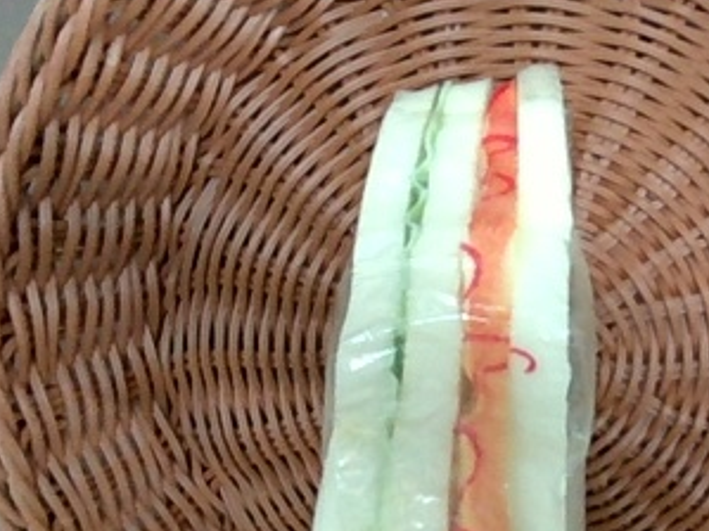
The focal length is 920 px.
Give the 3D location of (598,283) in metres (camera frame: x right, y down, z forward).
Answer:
(0.069, 0.005, 0.255)

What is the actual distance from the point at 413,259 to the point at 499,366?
32mm

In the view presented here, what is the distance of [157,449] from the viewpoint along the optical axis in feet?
0.948

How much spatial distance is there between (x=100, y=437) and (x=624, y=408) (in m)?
0.152

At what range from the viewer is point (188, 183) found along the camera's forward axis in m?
0.284

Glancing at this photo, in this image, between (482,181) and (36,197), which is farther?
(36,197)

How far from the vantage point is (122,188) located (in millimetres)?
272

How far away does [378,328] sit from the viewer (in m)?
0.194

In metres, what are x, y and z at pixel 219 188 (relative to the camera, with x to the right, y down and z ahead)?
(-0.038, -0.022, 0.281)

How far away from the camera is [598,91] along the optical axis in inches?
9.96

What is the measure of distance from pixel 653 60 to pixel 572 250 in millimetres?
79

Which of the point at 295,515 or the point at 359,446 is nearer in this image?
the point at 359,446

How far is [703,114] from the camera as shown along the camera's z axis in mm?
246

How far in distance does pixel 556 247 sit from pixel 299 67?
10.7cm

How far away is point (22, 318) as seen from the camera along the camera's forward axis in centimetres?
26.0

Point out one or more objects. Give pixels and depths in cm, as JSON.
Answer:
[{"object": "wrapped sandwich", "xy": [451, 416], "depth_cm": 17.8}]

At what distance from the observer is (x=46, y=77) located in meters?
0.241
